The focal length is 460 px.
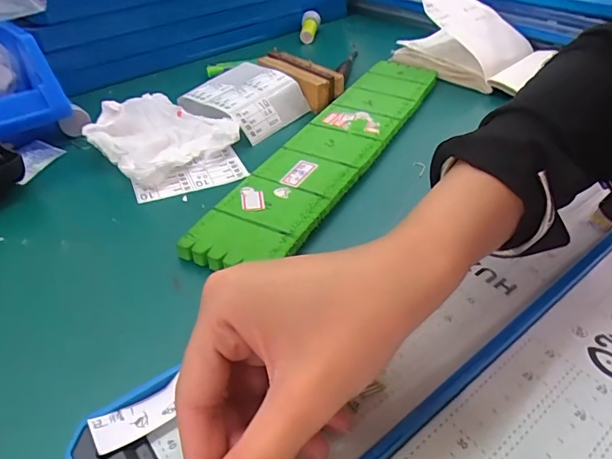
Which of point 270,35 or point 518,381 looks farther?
point 270,35

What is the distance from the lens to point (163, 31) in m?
0.524

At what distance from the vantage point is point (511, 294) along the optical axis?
0.860ft

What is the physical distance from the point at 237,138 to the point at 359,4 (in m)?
0.434

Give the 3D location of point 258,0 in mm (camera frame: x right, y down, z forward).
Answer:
(-61, -293, 596)

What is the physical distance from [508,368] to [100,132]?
336mm

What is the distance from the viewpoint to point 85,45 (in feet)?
1.536

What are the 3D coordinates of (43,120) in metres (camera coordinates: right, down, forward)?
(-0.215, -0.090, 0.385)

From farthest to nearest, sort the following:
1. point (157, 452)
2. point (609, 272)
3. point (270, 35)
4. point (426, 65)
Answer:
point (270, 35), point (426, 65), point (609, 272), point (157, 452)

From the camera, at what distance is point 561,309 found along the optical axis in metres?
0.249

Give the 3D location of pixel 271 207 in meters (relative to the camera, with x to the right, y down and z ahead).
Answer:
(-0.023, -0.015, 0.315)

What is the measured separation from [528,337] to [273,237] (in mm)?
154

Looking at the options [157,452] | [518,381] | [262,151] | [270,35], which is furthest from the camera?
[270,35]

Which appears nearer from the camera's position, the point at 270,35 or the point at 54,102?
the point at 54,102

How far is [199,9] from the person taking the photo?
0.540 meters

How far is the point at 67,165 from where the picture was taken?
1.263 feet

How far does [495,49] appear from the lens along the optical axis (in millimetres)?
518

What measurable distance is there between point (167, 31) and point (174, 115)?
0.538 feet

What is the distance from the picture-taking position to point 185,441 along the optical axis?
0.549 ft

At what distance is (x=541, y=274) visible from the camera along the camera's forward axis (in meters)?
0.271

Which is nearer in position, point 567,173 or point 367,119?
point 567,173

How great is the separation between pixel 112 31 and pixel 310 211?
0.324m

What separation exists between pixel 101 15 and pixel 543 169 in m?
0.439
